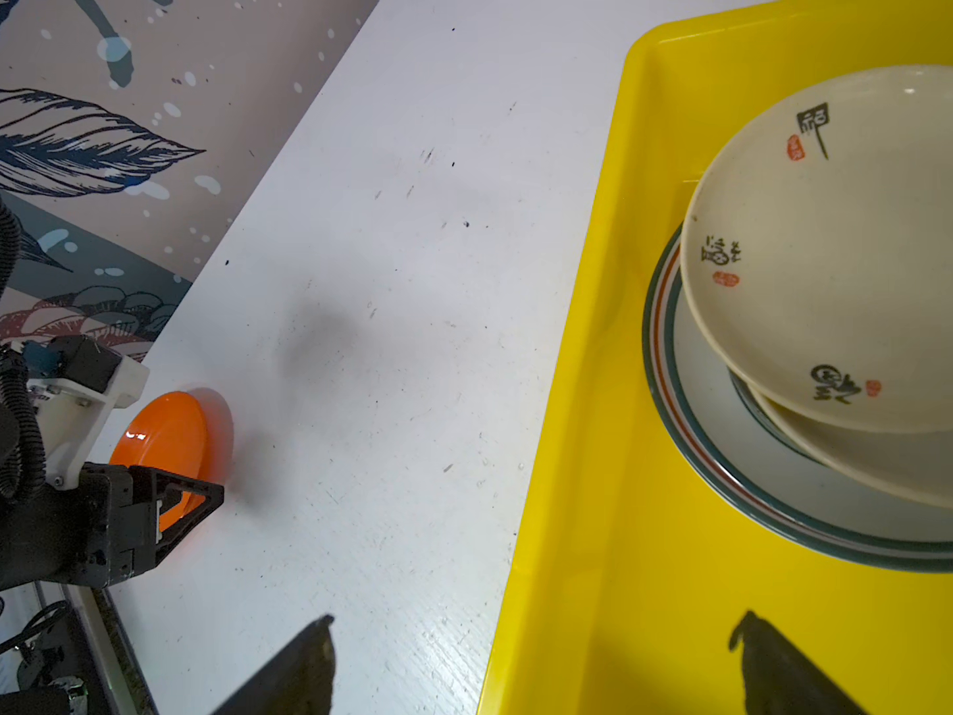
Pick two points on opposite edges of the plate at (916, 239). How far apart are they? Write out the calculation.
True size ≈ 14.9 cm
Edges: (895, 67), (935, 430)
Size in pixels = √((935 - 895)² + (430 - 67)²) = 365 px
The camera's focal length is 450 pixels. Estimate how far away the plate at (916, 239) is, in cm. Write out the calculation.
Distance = focal length × true size / size in pixels = 450 × 14.9 / 365 = 18.4 cm
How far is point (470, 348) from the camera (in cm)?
33.7
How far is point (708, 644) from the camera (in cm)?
22.4
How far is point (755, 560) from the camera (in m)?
0.226
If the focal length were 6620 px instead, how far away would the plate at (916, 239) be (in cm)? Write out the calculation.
Distance = focal length × true size / size in pixels = 6620 × 14.9 / 365 = 270.2 cm
